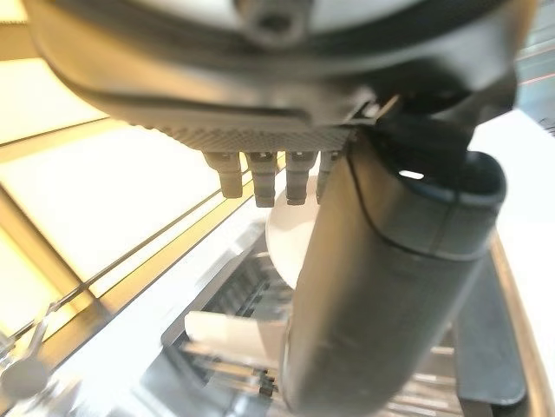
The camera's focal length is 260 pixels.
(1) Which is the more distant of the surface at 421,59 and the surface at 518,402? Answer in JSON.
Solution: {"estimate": "surface at 518,402"}
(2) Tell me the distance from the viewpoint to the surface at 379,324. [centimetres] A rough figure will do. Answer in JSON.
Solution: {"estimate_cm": 7}
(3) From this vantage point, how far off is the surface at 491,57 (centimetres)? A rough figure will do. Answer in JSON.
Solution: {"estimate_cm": 5}
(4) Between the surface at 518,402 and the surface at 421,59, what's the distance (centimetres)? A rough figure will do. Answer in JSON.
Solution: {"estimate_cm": 18}
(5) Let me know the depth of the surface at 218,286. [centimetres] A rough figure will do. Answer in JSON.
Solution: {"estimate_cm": 43}
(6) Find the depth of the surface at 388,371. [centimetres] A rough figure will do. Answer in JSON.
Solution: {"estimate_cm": 8}
